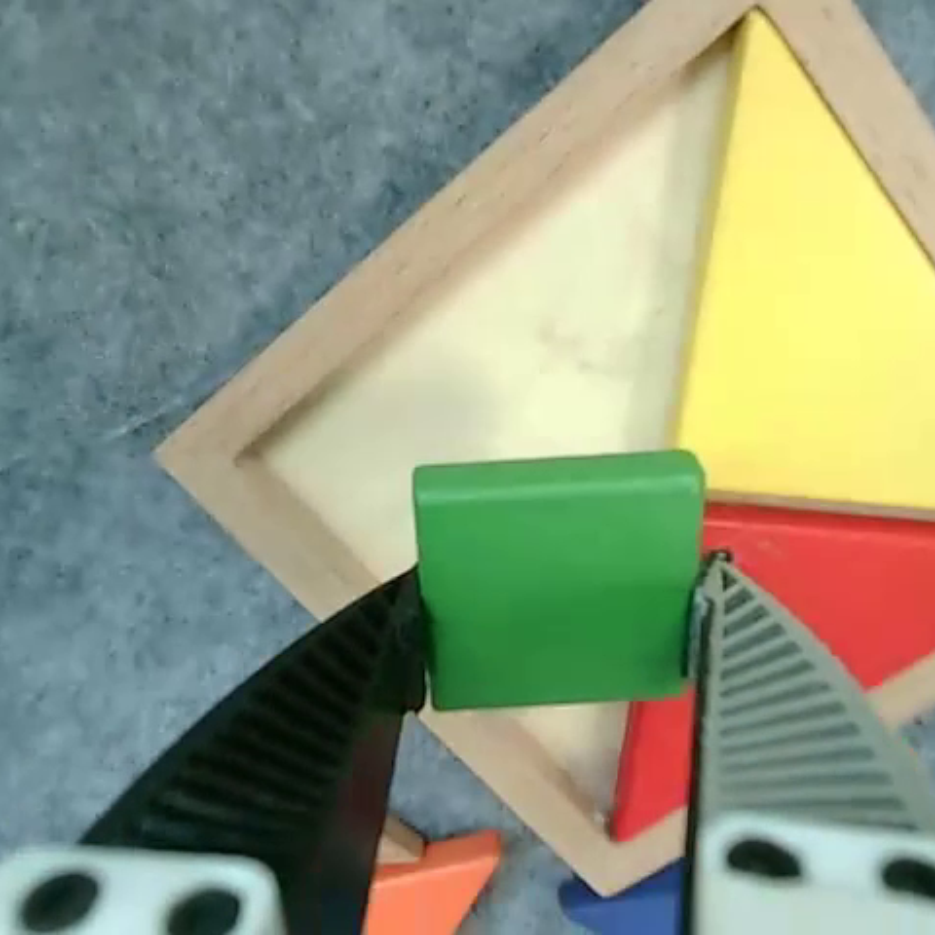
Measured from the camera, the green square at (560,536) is 11.6 centimetres away.
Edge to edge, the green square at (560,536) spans 3.7 centimetres.
